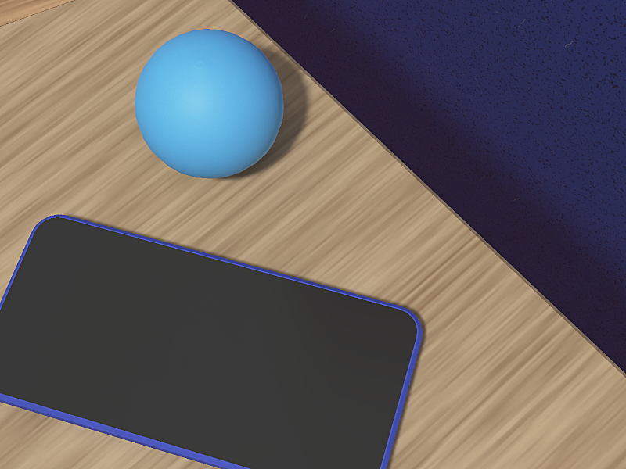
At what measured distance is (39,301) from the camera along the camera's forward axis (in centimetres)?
39.3

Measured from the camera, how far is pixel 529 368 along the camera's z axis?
385mm

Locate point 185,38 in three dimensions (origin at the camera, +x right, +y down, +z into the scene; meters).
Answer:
(-0.047, -0.072, 0.385)

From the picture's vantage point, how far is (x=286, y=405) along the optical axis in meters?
0.37

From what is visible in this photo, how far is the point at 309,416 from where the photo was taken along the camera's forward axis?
1.221ft

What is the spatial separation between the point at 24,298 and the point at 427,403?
0.15 metres

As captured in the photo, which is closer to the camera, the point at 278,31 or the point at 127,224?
the point at 127,224

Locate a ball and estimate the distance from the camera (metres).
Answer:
[209, 103], 0.373 metres

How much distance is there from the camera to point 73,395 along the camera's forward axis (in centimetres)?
37.8

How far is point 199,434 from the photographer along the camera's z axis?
1.217ft

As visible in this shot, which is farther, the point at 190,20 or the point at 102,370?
the point at 190,20

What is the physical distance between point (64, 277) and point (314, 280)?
0.10 meters

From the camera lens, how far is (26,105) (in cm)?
43.7

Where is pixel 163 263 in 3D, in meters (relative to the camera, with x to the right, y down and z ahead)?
(-0.056, 0.011, 0.397)

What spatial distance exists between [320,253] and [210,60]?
8.6 cm

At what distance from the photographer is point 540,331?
1.281 ft

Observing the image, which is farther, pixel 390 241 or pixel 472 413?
pixel 390 241

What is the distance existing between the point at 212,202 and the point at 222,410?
0.09m
